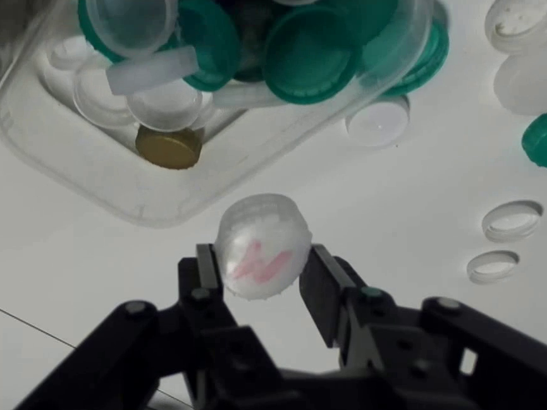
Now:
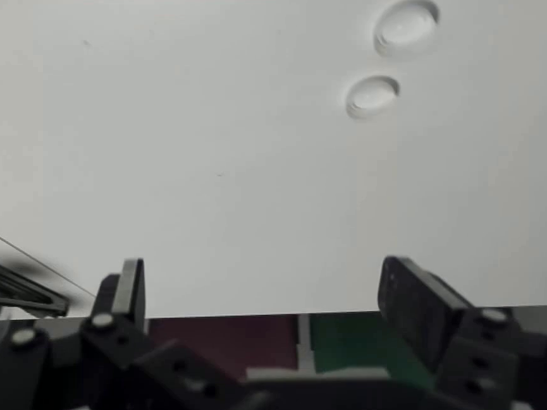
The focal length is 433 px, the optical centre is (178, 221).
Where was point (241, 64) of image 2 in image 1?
[362, 256]
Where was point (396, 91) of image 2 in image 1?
[516, 261]
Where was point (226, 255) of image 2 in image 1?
hidden
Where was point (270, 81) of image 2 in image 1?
[391, 264]
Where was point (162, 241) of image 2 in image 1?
hidden
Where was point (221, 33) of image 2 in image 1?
[343, 240]
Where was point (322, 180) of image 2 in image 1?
hidden
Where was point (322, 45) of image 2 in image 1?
[435, 238]
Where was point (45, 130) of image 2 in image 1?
hidden
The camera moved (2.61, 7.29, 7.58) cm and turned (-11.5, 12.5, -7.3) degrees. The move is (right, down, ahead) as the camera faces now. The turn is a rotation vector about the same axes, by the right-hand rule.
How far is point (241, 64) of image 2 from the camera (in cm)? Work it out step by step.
Match in image 1: (362, 256)
Lens distortion: small
Without the rotation = (362, 256) rotated by (11.5, -12.5, 7.3) degrees = (258, 185)
Disparity in y = 185 - 64 = 121 px
Pixels from centre = 185 - 221 = -36 px
Depth = (focal length * move down - pixels from centre * move ahead) / disparity = (433 * 7.29 - (-36) * 7.58) / 121 = (3156.57 - (-272.88)) / 121 = 3429.45 / 121 = 28.3 cm
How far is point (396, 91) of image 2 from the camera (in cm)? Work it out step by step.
Match in image 1: (516, 261)
Lens distortion: small
Without the rotation = (516, 261) rotated by (11.5, -12.5, 7.3) degrees = (381, 206)
Disparity in y = 206 - 91 = 115 px
Pixels from centre = 206 - 221 = -15 px
Depth = (focal length * move down - pixels from centre * move ahead) / disparity = (433 * 7.29 - (-15) * 7.58) / 115 = (3156.57 - (-113.7)) / 115 = 3270.27 / 115 = 28.4 cm
